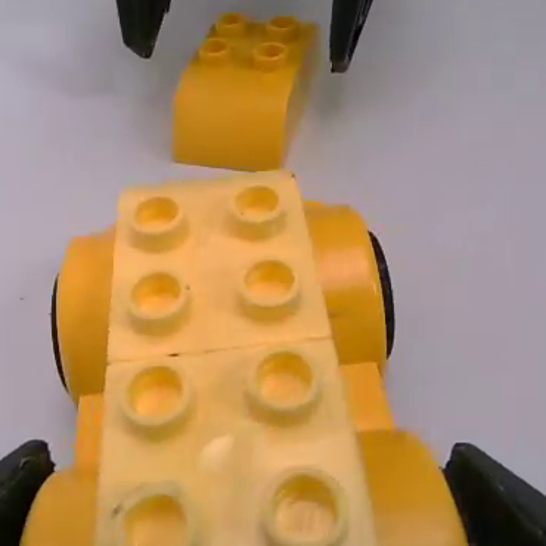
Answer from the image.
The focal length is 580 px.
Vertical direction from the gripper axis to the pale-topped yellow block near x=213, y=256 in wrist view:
up
